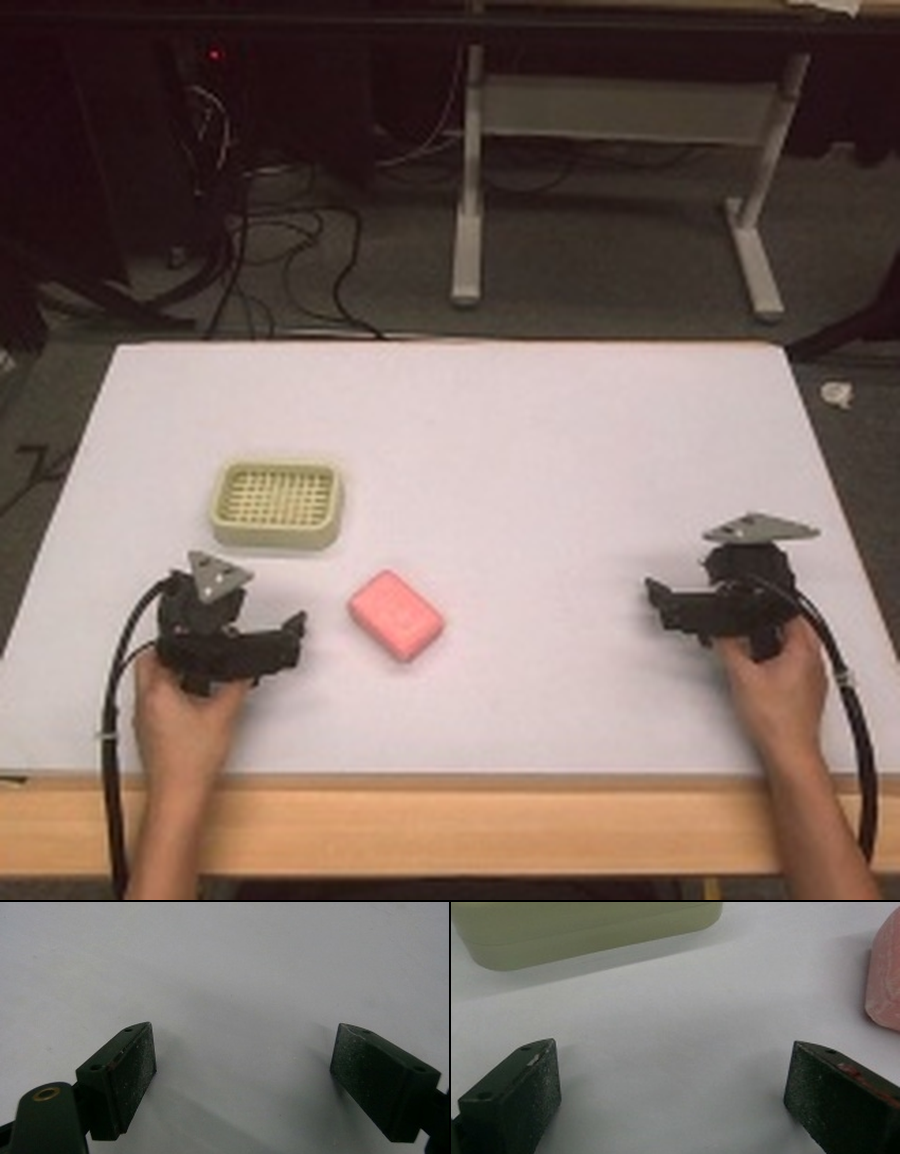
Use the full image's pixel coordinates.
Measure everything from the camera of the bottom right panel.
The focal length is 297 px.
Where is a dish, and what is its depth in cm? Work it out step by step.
Location: (579, 918)
Opposite edges: (454, 923), (712, 923)
Apparent span = 712 - 454 = 258 px
Real span ~ 11.0 cm
Depth = focal length * real span / apparent span = 297 * 11.0 / 258 = 12.7 cm
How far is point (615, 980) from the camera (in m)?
0.126
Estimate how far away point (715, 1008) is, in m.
0.119
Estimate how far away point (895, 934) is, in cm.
11.1
